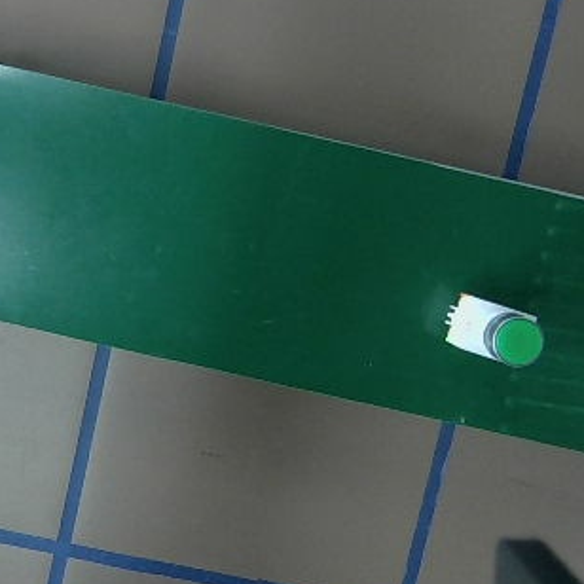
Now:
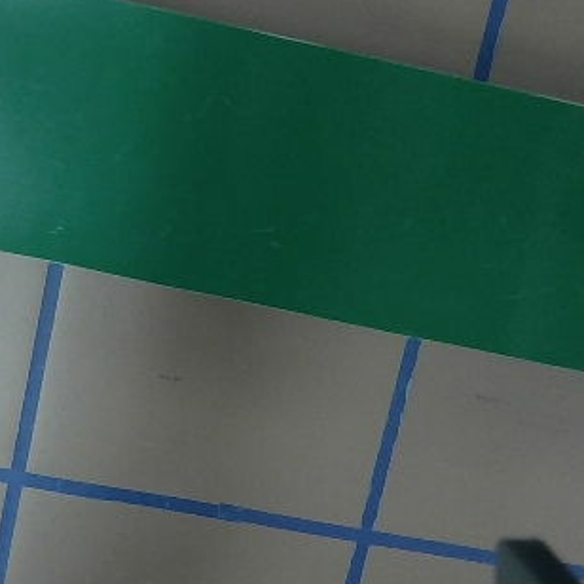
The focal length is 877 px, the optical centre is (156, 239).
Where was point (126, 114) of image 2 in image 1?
[172, 208]
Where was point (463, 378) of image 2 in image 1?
[497, 462]
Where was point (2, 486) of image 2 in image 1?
[48, 556]
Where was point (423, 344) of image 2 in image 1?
[456, 428]
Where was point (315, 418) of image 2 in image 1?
[351, 497]
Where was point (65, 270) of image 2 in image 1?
[111, 351]
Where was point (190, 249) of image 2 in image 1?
[231, 334]
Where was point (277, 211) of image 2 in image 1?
[314, 300]
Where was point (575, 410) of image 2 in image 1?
out of view
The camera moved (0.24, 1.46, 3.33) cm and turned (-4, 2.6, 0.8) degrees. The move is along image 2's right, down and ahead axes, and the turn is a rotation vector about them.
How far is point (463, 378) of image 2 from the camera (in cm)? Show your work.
In image 1: (497, 462)
Lens distortion: small
With the camera's turn undone = (497, 462) rotated by (4, -2.6, -0.8) degrees = (450, 390)
Parallax in x = 450 - 463 = -13 px
Pixels from centre = 450 - 156 = 294 px
Depth = (focal length * move right - pixels from centre * move ahead) / parallax = (877 * 0.24 - 294 * 3.33) / (-13) = (210.48 - 979.02) / (-13) = -768.54 / (-13) = 59.1 cm
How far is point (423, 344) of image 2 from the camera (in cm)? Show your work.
In image 1: (456, 428)
Lens distortion: small
With the camera's turn undone = (456, 428) rotated by (4, -2.6, -0.8) degrees = (411, 359)
Parallax in y = 359 - 344 = 15 px
Pixels from centre = 359 - 239 = 120 px
Depth = (focal length * move down - pixels from centre * move ahead) / parallax = (877 * 1.46 - 120 * 3.33) / 15 = (1280.42 - 399.6) / 15 = 880.82 / 15 = 58.7 cm
